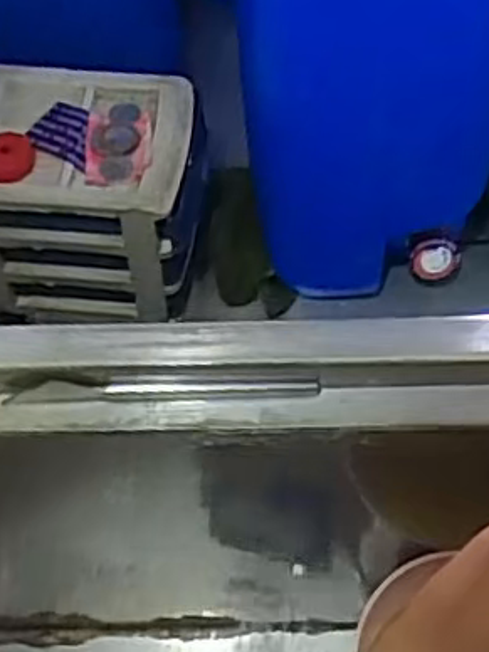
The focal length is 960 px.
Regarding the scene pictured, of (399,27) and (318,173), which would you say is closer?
(399,27)

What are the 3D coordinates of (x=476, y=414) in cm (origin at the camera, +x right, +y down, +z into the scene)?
(12.2, 4.6, 50.8)

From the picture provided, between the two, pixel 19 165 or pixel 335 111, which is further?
pixel 19 165

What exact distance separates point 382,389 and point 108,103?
1.115 ft

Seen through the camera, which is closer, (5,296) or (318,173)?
(318,173)

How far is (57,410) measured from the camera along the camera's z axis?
0.517 metres

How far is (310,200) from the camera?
703mm

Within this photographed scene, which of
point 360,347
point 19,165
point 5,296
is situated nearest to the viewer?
point 360,347

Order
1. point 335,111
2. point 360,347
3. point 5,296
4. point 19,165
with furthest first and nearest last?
point 5,296
point 19,165
point 335,111
point 360,347

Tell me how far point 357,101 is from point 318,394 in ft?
0.682

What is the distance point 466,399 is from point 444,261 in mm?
266

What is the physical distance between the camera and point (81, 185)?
0.681 m

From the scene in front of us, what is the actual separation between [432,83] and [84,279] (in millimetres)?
316

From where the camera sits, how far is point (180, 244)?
2.317 feet

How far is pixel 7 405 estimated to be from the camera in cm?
52.0

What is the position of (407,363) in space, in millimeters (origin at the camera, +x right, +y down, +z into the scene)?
(85, 19, 499)

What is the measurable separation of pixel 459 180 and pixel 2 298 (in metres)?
0.372

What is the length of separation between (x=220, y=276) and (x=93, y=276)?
0.387ft

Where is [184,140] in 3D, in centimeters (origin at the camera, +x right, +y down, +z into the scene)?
(-4.5, -13.9, 71.3)

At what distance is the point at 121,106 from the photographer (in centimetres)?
72.4

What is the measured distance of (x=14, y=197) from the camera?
675 millimetres

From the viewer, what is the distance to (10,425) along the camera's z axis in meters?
0.514

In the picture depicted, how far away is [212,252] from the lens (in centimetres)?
80.9
